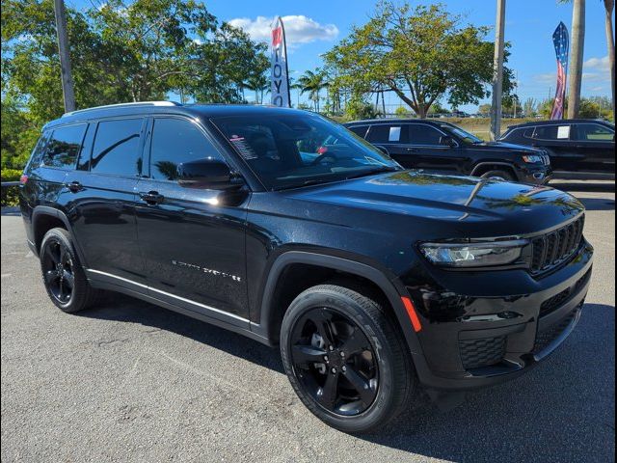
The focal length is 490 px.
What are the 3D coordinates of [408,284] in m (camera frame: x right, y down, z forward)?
(0.46, 0.24, 2.26)

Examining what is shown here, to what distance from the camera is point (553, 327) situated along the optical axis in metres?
2.47

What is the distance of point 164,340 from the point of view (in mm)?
3951

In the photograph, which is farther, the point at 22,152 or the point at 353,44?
the point at 22,152

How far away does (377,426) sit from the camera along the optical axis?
8.23ft

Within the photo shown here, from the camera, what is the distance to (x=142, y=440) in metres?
2.64

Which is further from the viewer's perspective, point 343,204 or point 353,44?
point 353,44

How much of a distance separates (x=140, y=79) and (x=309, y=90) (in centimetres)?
3777

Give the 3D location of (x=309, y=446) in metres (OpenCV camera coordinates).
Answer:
(0.01, 1.13, 2.56)

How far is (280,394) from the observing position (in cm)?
307

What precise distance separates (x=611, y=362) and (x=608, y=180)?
10.8 metres

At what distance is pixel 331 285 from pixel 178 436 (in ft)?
3.85

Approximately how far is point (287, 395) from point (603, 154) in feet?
37.7

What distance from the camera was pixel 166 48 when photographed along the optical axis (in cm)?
2000

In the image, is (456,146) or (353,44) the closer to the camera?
(456,146)

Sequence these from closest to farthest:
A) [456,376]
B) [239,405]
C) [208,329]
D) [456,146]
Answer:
[456,376], [239,405], [208,329], [456,146]

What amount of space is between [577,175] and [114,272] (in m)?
11.5

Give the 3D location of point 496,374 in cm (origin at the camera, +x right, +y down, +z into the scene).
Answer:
(88, 67, 229)

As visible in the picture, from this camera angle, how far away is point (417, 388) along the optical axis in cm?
262

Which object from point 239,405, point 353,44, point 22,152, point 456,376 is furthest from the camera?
point 22,152

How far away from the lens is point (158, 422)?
2807 millimetres

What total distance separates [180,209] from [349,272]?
4.47 ft

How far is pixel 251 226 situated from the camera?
2859 millimetres
